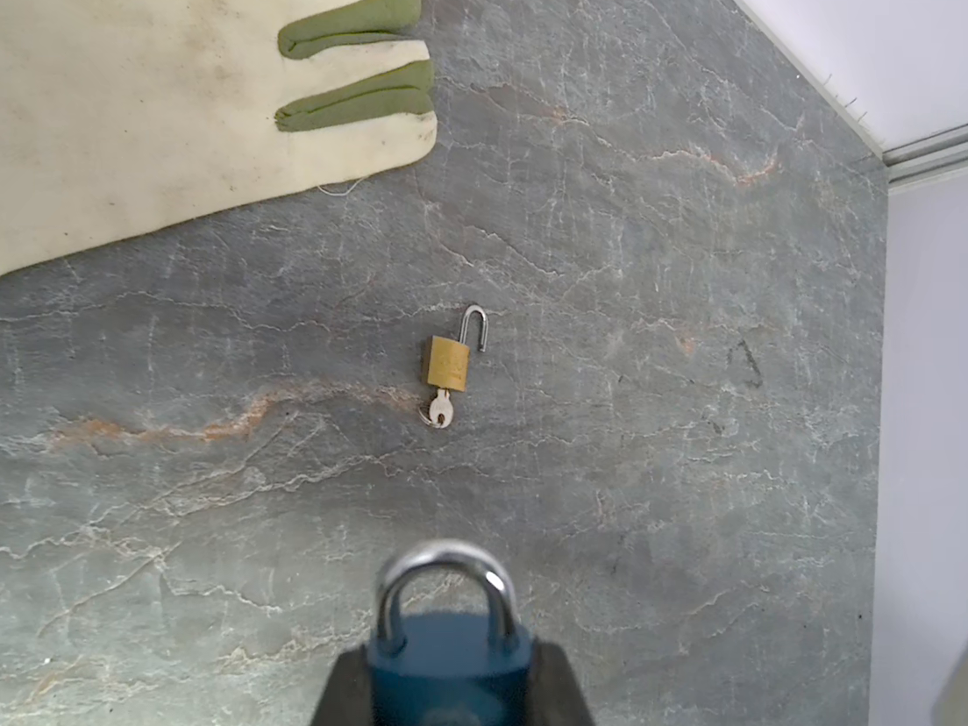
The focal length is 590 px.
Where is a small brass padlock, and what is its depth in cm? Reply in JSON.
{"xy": [446, 352], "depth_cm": 31.4}
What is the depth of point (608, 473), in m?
0.38
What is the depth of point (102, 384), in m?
0.24
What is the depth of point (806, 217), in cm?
54.9
